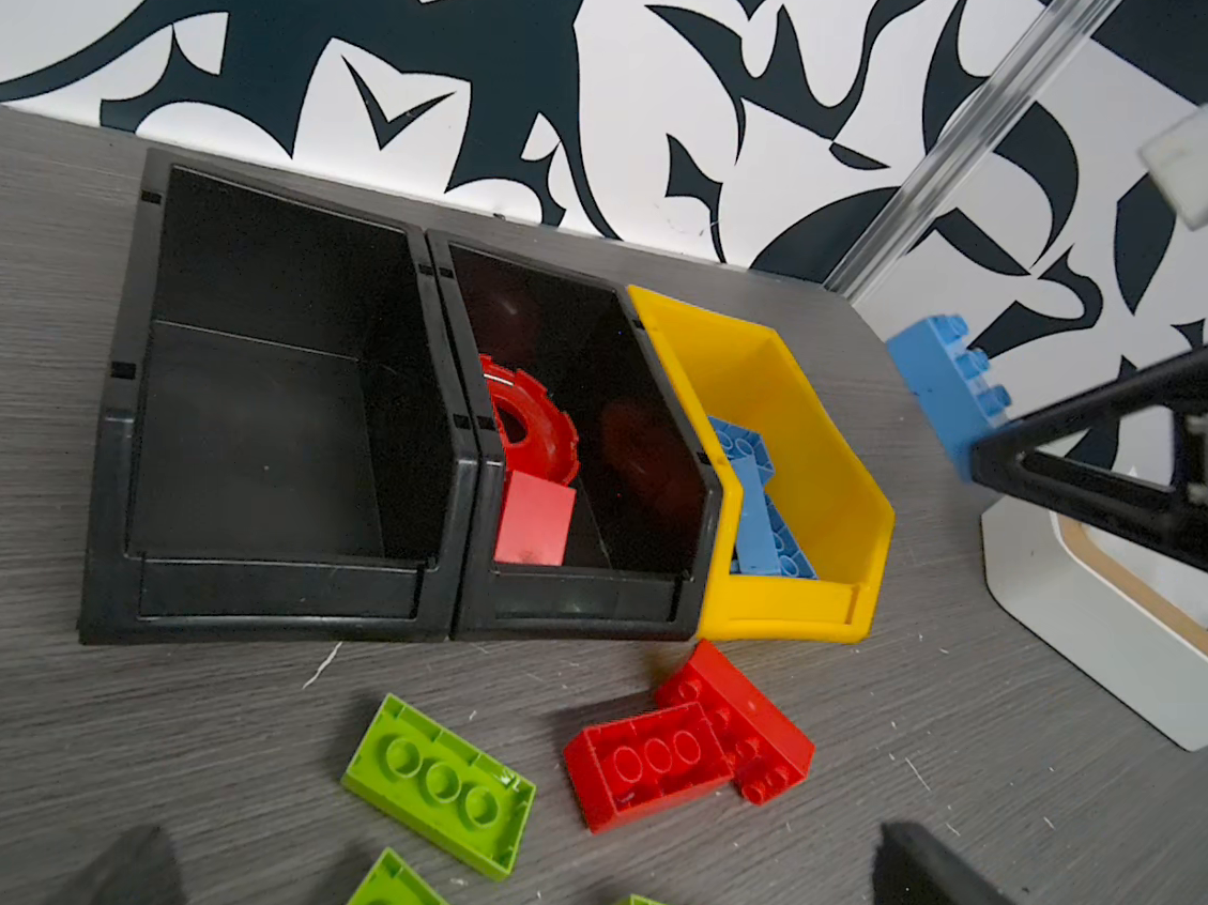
- Does the black bin at pixel <288, 442> have a width larger than 60 mm? Answer yes or no.
- Yes.
- Is it the studs-up blue lego at pixel <965, 405> or the yellow container that's farther from the camera?
- I think the yellow container.
- Based on this photo, what's the distance between the black bin at pixel <288, 442> and the yellow container at pixel <730, 366> (millimeters)? Roughly is fine.
- The distance is about 277 mm.
